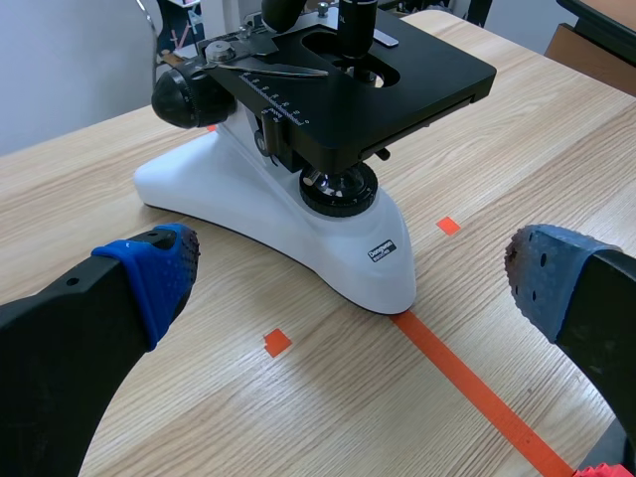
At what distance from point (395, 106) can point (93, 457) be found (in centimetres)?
29.9

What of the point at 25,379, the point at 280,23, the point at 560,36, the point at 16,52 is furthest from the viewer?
the point at 16,52

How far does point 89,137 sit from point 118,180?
0.098 m

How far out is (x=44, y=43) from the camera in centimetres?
106.0

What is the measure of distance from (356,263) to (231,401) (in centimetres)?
13.9

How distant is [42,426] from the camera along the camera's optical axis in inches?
2.58

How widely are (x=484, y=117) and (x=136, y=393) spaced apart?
52.1 centimetres

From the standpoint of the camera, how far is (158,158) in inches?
15.53

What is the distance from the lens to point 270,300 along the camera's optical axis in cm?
34.3

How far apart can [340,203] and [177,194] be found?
0.166 meters

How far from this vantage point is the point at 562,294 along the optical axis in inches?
3.52

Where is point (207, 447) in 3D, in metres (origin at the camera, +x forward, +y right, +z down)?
(0.269, -0.079, 0.141)

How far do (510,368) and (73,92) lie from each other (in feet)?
4.541

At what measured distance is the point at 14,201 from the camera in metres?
0.407

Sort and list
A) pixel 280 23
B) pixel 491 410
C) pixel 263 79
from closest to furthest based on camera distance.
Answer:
pixel 263 79
pixel 280 23
pixel 491 410

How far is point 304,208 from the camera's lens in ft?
1.030

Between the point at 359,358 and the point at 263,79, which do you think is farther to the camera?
the point at 359,358

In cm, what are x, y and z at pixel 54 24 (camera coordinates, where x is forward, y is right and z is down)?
(105.8, -73.1, -60.6)

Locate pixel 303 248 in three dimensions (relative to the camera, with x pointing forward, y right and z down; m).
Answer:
(0.328, -0.015, 0.003)

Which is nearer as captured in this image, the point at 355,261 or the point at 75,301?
the point at 75,301

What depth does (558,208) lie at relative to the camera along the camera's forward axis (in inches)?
16.79

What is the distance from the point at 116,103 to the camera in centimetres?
131.9

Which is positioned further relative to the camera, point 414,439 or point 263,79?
point 414,439
